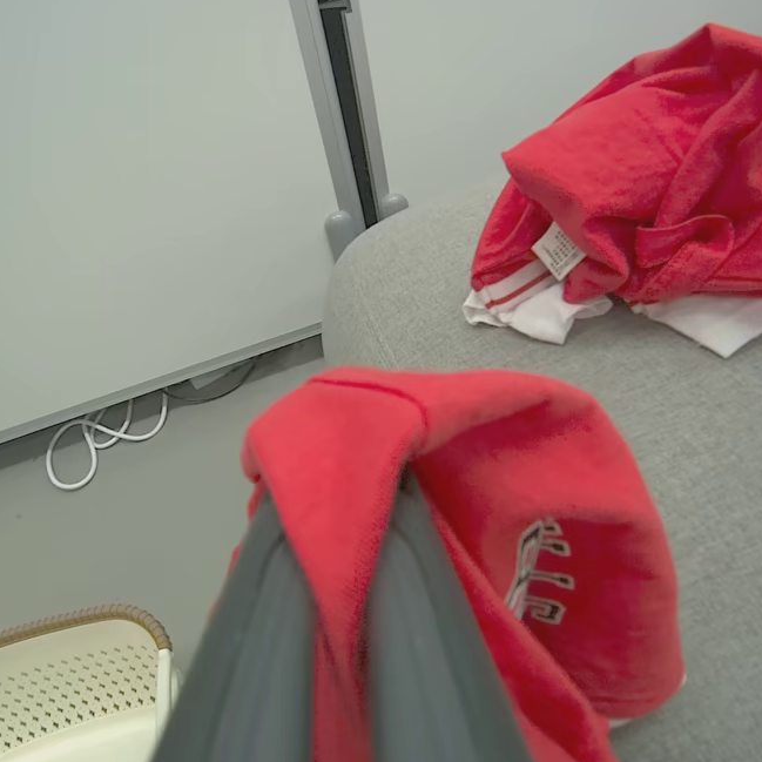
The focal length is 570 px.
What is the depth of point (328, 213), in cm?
77.8
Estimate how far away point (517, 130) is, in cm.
77.0
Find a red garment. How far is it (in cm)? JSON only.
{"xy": [683, 170], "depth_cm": 23.5}
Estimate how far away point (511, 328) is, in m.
0.32
